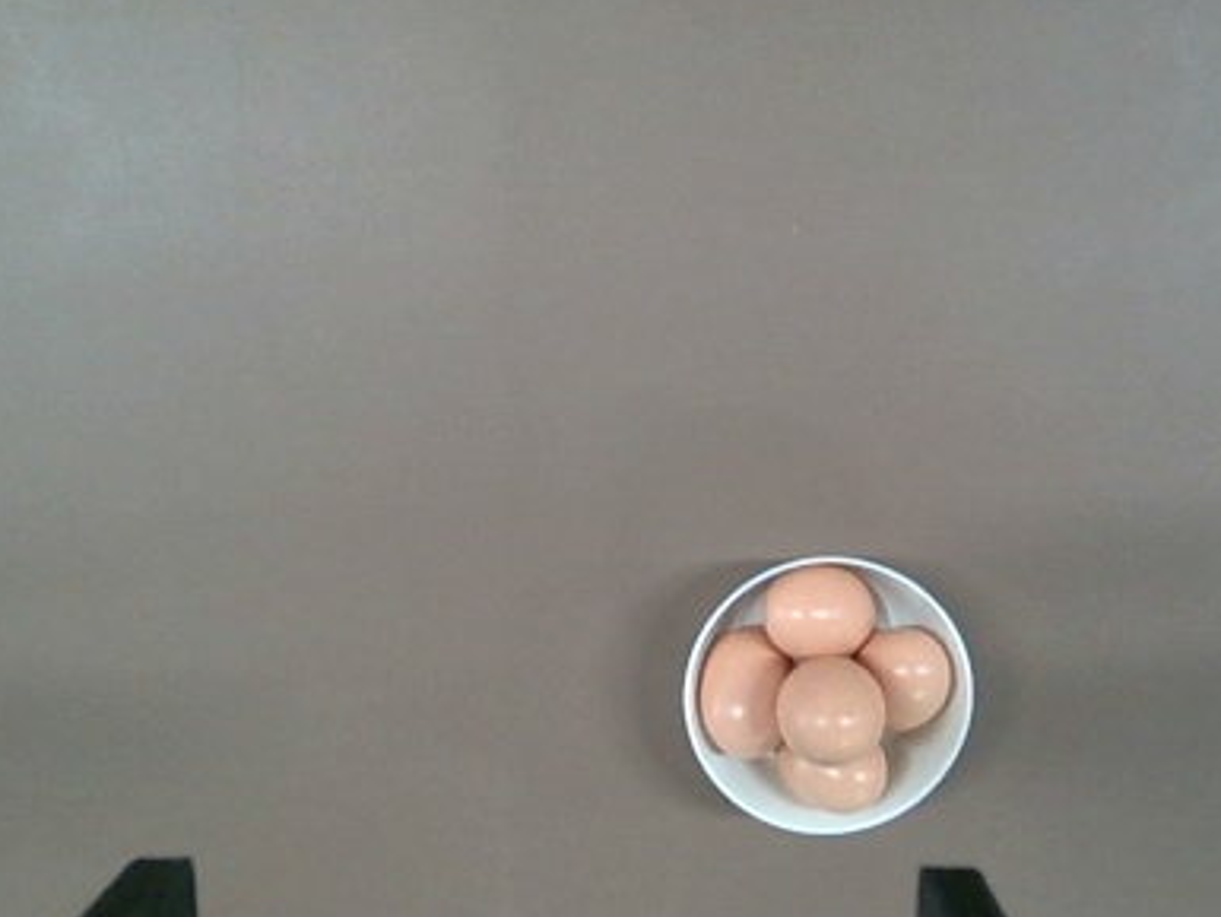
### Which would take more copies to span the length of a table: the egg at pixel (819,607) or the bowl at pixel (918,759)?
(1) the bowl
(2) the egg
(2) the egg

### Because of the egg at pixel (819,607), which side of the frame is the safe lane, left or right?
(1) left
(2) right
(1) left

